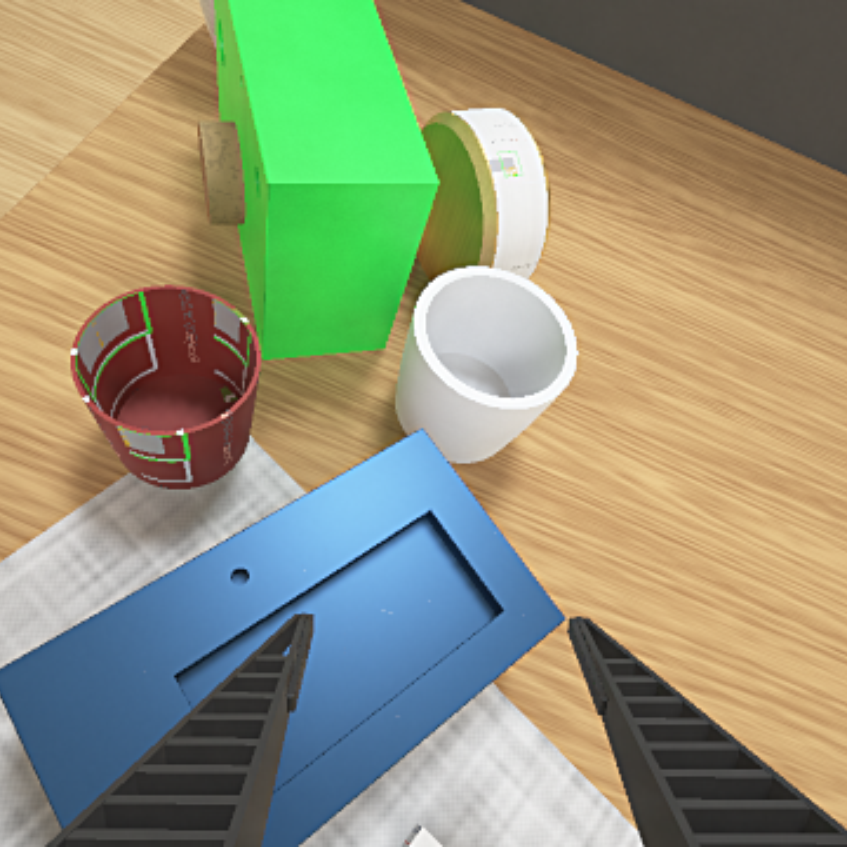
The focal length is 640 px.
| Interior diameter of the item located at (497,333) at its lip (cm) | 5.9 cm |
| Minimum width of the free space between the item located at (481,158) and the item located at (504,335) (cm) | 1.0 cm |
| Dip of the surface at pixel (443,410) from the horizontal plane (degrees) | 87° |
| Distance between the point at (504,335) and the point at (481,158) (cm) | 7.6 cm |
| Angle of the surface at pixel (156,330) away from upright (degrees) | 4° |
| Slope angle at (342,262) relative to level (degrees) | 90° |
